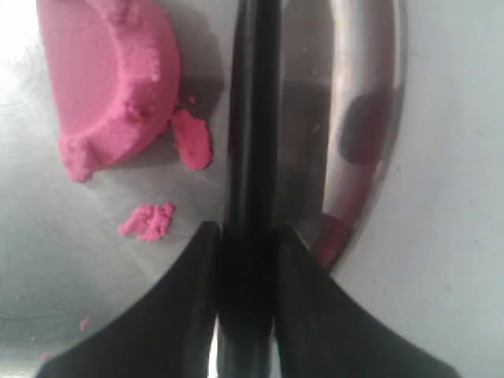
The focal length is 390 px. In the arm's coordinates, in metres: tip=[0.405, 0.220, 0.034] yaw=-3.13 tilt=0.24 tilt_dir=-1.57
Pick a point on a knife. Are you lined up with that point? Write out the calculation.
Knife: pixel (253, 117)
Going straight down, the gripper lands at: (248, 252)
Gap right in the image ~ 0.001 m
Gap up in the image ~ 0.047 m
Image right, in the arm's axes = (cos(yaw), sin(yaw)) = (cos(-3.13), sin(-3.13)) = (-1.000, -0.012)
Image up, in the arm's axes = (-sin(yaw), cos(yaw)) = (0.012, -1.000)
Move = gap right * image right + gap up * image up = 0.001 * (-1.000, -0.012) + 0.047 * (0.012, -1.000) = (0.000, -0.047) m
Goal = tip + move = (0.405, 0.220) + (0.000, -0.047) = (0.405, 0.173) m
Distance to move = sqrt(0.000**2 + (-0.047)**2) = 0.047 m
Lined up (within 0.02 m)? 0.047 >= 0.02, so no
